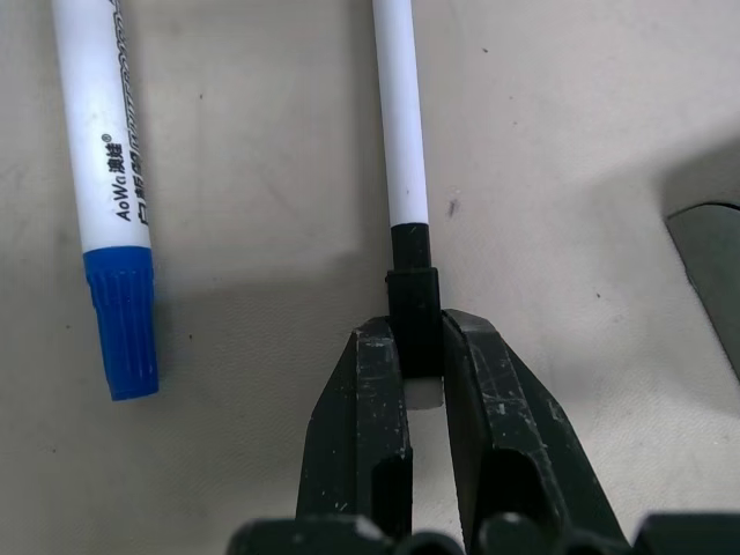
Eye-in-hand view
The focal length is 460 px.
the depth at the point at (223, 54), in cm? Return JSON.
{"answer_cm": 11.4}
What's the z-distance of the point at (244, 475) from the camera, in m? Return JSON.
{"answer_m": 0.108}
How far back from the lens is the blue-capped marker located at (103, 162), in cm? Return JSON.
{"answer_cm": 10.1}
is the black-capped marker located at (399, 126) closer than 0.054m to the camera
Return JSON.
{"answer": false}
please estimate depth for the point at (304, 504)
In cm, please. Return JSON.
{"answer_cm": 5.9}
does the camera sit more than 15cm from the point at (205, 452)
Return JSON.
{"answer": false}
